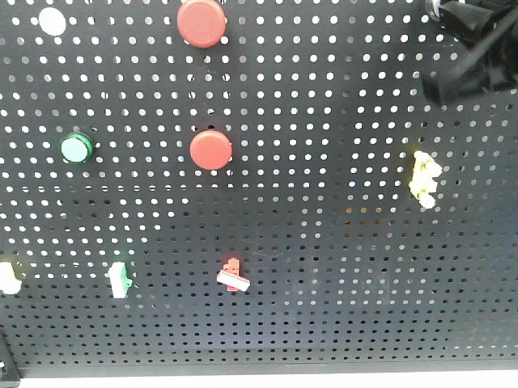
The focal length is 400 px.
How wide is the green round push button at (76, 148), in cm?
3.1
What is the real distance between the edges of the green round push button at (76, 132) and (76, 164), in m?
0.03
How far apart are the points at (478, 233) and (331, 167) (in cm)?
18.8
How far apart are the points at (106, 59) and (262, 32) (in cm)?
14.0
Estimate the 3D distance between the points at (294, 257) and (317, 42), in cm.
22.9
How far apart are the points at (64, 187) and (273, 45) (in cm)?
25.2
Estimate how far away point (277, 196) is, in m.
0.42
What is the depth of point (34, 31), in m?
0.34
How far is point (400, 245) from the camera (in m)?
0.45
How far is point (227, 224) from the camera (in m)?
0.43
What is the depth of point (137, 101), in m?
0.37
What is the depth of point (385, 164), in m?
0.40
